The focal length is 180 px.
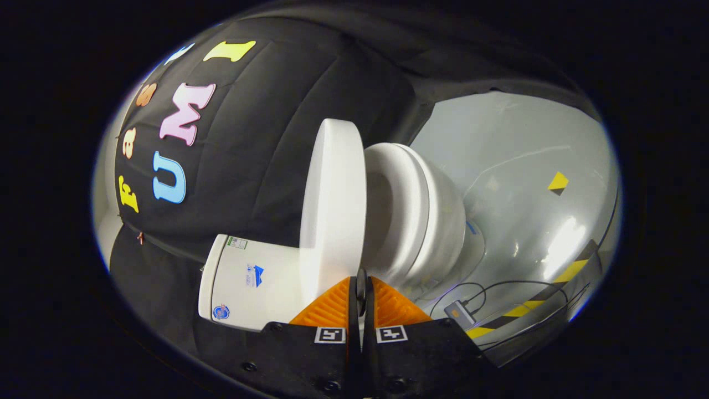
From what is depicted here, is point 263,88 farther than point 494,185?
Yes

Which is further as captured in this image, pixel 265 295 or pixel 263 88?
pixel 263 88

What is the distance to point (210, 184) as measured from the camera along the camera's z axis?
65.7 centimetres

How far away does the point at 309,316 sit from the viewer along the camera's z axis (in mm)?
85

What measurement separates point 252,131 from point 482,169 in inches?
33.73

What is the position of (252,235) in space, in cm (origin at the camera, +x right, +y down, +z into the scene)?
(-60.6, 18.9, 90.3)

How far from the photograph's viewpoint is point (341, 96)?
63.3cm

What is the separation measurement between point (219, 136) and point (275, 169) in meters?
0.340

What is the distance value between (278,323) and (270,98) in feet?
2.656

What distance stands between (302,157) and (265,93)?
385 millimetres

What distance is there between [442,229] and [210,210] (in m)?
1.034

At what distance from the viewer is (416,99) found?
0.728m

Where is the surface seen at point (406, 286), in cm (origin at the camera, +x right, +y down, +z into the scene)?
(5.6, 10.7, 18.8)

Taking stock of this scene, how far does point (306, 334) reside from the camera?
6.2 cm

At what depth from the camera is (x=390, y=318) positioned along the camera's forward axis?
0.268 ft

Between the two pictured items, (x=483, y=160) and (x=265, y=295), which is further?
(x=483, y=160)

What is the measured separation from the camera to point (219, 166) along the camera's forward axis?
0.632 metres

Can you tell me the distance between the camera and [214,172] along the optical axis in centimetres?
63.4

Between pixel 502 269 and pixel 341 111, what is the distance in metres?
0.854

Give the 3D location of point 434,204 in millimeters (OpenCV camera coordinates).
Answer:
(81, -3, 182)

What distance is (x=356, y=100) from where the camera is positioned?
26.04 inches

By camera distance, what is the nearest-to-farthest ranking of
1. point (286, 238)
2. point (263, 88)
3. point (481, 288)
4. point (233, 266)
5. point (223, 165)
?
1. point (481, 288)
2. point (233, 266)
3. point (263, 88)
4. point (223, 165)
5. point (286, 238)

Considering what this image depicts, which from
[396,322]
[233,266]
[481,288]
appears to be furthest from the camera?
[233,266]
